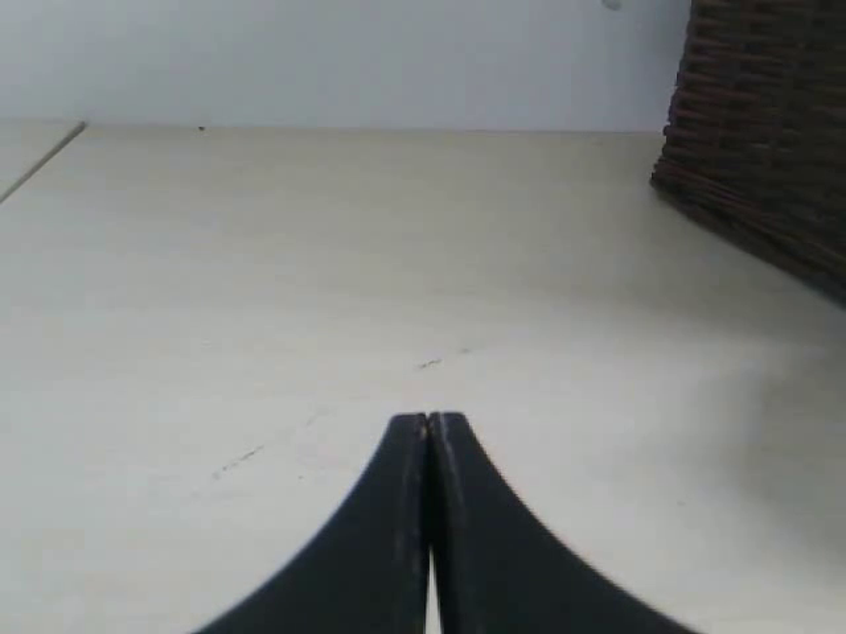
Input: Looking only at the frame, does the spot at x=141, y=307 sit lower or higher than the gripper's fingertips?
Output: The spot at x=141, y=307 is higher in the frame.
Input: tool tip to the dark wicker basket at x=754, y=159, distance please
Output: 0.433 meters away.
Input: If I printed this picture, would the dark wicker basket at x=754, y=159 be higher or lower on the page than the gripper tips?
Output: The dark wicker basket at x=754, y=159 is higher in the picture.
